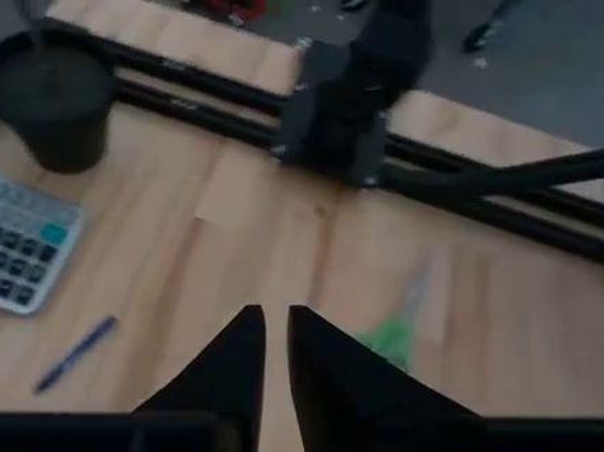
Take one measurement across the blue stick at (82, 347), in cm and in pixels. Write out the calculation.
Physical size ≈ 8.8 cm
Opposite edges: (35, 392), (114, 317)
Size in the image = √((114 - 35)² + (392 - 317)²) = 109 px
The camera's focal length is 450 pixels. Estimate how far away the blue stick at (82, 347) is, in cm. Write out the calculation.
Depth = focal length × physical size / size in the image = 450 × 8.8 / 109 = 36.3 cm
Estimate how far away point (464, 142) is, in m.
0.581
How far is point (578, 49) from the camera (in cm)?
219.2
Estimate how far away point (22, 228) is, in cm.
41.8
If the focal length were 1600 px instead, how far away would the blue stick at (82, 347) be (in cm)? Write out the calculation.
Depth = focal length × physical size / size in the image = 1600 × 8.8 / 109 = 129.2 cm
